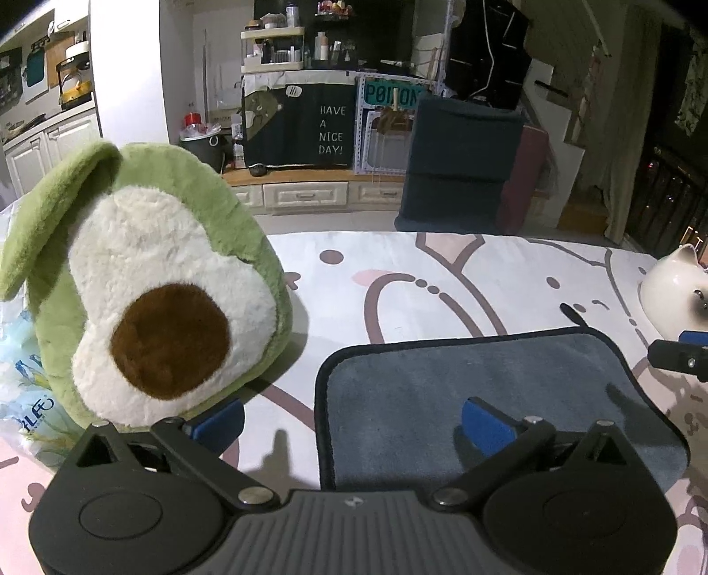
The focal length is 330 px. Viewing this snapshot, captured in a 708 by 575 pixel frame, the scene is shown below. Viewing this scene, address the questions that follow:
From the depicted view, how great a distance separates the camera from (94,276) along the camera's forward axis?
0.13 metres

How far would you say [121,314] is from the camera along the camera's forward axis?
0.14 m

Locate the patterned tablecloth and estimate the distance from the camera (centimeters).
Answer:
[398,274], 32.1 centimeters

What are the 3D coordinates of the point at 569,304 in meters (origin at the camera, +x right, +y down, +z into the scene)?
(0.245, -0.020, 0.316)

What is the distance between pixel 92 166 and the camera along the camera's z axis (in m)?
0.12

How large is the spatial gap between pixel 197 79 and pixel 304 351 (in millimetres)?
2151

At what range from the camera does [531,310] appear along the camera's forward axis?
302 millimetres

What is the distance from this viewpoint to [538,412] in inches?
8.33

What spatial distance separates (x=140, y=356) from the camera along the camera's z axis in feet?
0.49

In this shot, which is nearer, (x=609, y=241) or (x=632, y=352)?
(x=632, y=352)

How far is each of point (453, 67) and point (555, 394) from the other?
174.0 cm

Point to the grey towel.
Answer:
[486, 389]

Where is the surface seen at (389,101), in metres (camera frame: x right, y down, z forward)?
(0.191, -1.166, 1.448)

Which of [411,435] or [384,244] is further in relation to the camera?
[384,244]

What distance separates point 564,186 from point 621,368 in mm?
2280

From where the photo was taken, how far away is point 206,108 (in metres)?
1.62

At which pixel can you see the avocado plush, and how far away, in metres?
(146, 283), 0.148 metres

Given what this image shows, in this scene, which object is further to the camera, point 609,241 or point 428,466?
point 609,241

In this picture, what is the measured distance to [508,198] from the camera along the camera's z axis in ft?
5.44

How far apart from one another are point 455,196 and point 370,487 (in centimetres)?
102.1
